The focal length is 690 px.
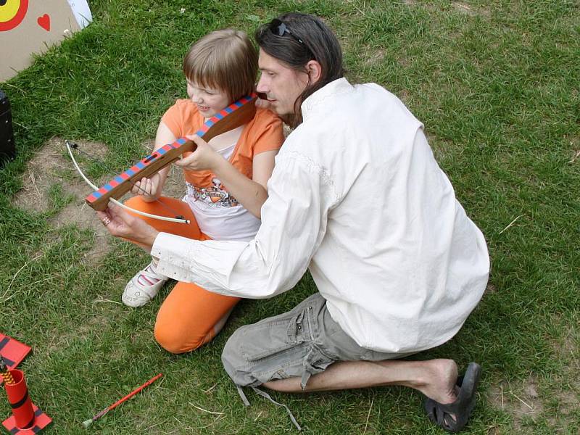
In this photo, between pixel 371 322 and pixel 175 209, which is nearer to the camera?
pixel 371 322

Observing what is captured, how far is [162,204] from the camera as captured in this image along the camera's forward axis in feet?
10.7

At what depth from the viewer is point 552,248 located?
3.46 meters

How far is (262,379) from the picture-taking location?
115 inches

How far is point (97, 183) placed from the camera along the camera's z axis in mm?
4004

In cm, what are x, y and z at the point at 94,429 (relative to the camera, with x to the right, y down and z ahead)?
(-84, 92, 298)

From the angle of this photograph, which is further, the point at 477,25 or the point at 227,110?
the point at 477,25

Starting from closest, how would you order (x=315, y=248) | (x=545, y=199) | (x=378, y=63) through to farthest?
(x=315, y=248), (x=545, y=199), (x=378, y=63)

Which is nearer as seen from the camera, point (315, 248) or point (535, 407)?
point (315, 248)

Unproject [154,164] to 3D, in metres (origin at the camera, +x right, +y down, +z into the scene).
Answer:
(-0.53, -0.21, 2.71)

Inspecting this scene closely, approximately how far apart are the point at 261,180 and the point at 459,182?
1.41m

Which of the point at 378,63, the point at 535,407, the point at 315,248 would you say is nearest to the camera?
the point at 315,248

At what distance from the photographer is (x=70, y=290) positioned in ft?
11.5

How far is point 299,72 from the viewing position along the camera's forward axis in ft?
8.21

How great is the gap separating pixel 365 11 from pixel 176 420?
2983mm

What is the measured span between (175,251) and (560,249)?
1.99 metres

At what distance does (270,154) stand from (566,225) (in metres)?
1.68

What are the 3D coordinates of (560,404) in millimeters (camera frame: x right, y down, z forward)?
(1158, 798, 2951)

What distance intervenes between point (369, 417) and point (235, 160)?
1.25m

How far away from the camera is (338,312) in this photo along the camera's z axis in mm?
2654

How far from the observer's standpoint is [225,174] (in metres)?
2.69

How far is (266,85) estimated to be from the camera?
259 centimetres

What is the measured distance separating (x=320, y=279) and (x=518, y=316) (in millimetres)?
1149
